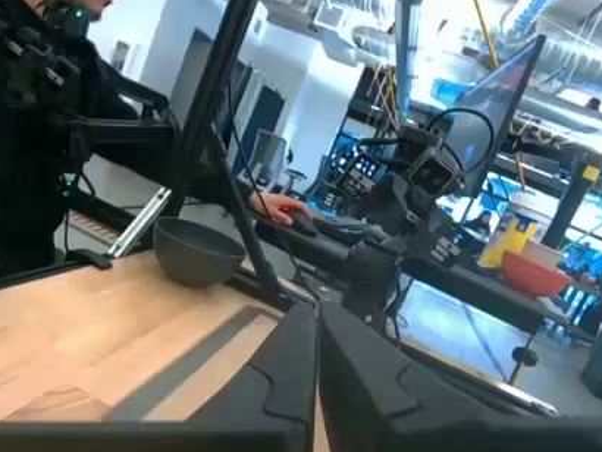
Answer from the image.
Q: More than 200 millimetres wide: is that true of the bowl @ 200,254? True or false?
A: False.
